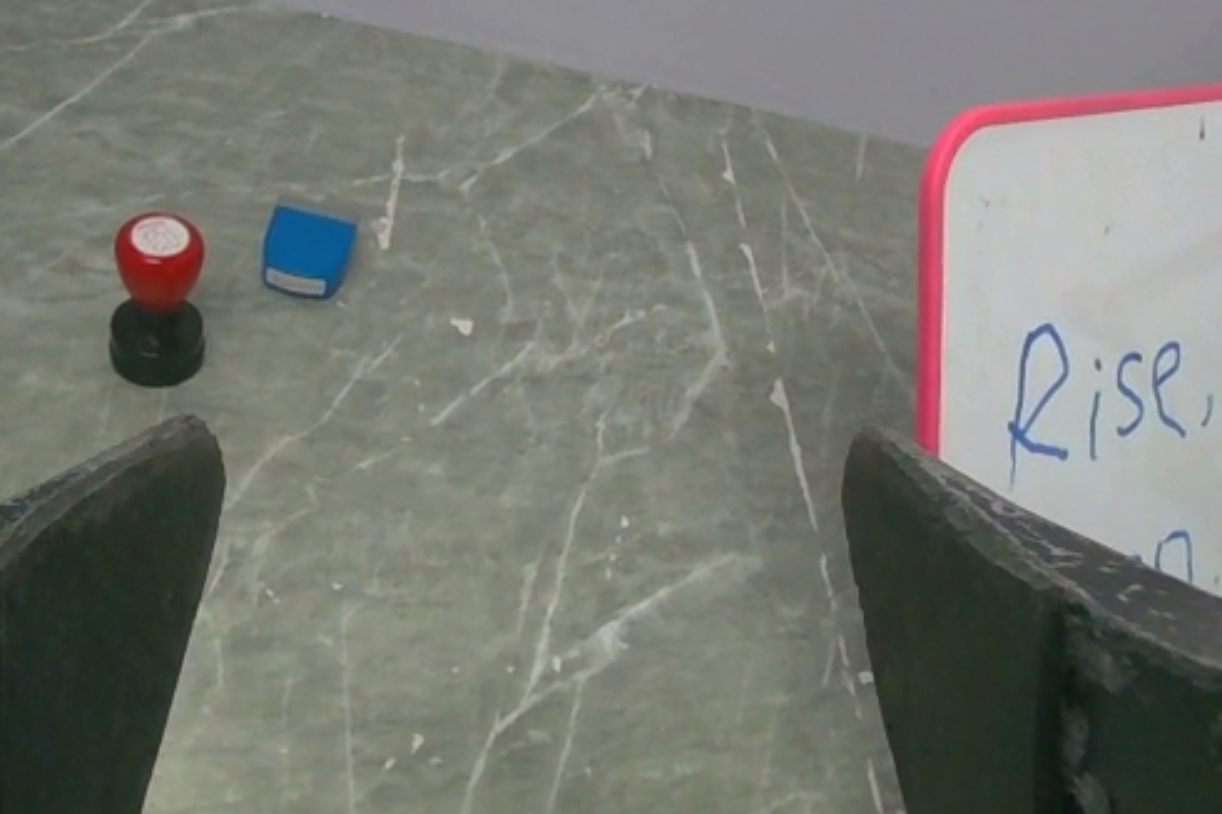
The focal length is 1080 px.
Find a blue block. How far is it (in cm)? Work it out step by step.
Pixel: (309, 240)
Opposite edges: (266, 241), (347, 265)
Apparent size = √((347 - 266)² + (265 - 241)²) = 84 px
Real size ≈ 4.2 cm
Distance = focal length · real size / apparent size = 1080 · 4.2 / 84 = 54.0 cm
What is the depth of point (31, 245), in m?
0.520
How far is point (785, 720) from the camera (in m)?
0.454
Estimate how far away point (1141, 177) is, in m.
0.359
